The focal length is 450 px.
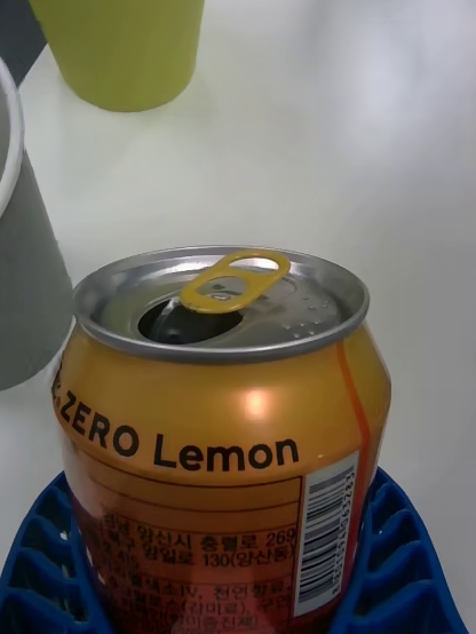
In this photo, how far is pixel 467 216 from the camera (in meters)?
0.51

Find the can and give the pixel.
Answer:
[221, 451]

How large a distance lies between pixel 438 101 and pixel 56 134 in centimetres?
46.3

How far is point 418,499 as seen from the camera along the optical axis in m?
0.40

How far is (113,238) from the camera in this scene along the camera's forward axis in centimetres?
44.9

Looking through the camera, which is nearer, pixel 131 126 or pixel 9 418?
pixel 9 418

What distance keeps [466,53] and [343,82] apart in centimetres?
18.8

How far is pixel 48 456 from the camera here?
14.75 inches

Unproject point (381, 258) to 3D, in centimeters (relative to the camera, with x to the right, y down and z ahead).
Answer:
(15.2, -6.3, 48.1)

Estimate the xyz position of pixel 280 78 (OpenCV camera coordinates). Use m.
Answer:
(0.052, -0.292, 0.547)

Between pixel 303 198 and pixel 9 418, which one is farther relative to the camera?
pixel 303 198

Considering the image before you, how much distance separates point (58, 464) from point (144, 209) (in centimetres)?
25.8

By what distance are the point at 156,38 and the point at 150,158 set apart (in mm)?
114

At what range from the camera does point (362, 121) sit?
540 millimetres

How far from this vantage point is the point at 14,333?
11.97 inches

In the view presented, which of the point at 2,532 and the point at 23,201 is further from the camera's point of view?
the point at 2,532

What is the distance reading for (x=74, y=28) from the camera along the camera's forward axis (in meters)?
0.39

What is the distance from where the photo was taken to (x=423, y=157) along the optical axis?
534mm
